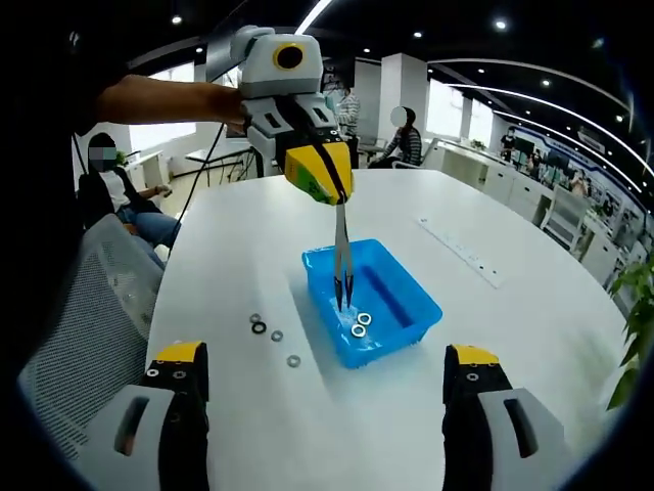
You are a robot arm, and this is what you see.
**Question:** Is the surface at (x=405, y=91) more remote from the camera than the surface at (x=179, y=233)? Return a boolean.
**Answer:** True

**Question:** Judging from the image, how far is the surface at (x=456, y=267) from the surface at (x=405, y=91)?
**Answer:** That's roughly 441.4 cm.

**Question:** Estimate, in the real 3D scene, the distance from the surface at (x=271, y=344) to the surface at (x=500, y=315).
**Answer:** Best guess: 35.4 cm.

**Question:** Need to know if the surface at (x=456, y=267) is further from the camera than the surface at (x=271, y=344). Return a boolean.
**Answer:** True

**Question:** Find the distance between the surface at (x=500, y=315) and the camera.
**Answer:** Looks like 26.1 cm.

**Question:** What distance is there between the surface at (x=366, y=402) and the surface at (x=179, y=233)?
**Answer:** That's roughly 51.8 cm.

